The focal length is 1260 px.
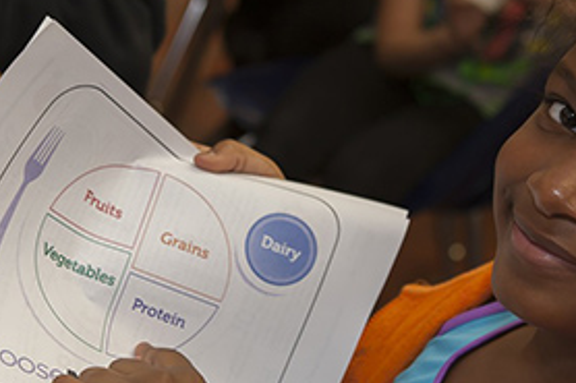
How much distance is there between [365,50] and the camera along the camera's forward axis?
2.61 meters

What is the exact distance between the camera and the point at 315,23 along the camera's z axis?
2.72 meters

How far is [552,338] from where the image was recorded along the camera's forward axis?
111 cm

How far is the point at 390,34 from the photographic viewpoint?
8.26 ft

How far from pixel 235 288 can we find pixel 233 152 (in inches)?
4.9

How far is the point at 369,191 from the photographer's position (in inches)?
92.3

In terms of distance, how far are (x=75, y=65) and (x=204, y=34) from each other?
218 centimetres

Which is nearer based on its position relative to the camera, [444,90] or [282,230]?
[282,230]

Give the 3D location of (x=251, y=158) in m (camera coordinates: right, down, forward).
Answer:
(-0.03, -0.03, 1.09)

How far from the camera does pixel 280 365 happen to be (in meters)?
1.00

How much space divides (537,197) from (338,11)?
71.3 inches

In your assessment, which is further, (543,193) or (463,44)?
(463,44)

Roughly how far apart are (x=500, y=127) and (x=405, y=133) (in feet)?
1.15

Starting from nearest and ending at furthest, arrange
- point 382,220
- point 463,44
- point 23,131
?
point 23,131, point 382,220, point 463,44

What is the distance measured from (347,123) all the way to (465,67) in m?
0.27

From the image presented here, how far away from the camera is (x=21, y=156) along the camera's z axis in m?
0.88

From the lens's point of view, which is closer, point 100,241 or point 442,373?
point 100,241

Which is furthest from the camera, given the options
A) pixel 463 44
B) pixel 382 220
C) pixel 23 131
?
pixel 463 44

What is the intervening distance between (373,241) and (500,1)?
57.7 inches

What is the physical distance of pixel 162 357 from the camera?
927 mm

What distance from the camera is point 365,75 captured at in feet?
8.40

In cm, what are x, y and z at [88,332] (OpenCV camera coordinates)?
(-15, 10, 92)

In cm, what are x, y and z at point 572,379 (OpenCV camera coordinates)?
(25, 16, 108)
